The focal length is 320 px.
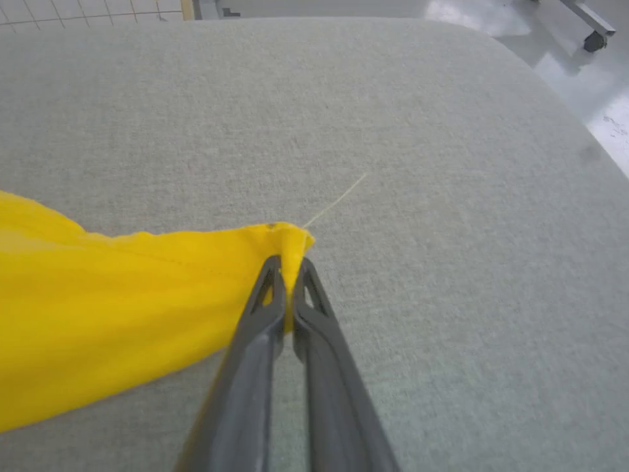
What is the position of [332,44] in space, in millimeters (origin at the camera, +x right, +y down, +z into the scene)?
(16, -168, 286)

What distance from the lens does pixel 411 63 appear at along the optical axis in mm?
290

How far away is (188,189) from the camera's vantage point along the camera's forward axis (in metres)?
0.172

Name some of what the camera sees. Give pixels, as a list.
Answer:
- thin loose thread (335, 202)

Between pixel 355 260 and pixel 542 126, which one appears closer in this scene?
pixel 355 260

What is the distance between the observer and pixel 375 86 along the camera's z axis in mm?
261

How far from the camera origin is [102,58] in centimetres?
23.2

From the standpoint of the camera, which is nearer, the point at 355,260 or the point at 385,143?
the point at 355,260

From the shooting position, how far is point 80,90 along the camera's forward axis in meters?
0.205

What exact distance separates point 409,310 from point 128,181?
16.2 centimetres

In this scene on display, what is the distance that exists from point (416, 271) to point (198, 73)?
20.6 cm

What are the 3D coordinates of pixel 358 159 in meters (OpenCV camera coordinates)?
(0.027, -0.048, 0.210)

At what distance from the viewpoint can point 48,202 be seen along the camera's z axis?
152 millimetres

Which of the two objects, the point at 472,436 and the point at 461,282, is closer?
the point at 472,436

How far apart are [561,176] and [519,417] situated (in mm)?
170

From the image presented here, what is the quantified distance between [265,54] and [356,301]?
0.712 feet

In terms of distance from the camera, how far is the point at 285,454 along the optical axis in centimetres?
11.5

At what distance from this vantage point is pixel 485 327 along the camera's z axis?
0.548ft
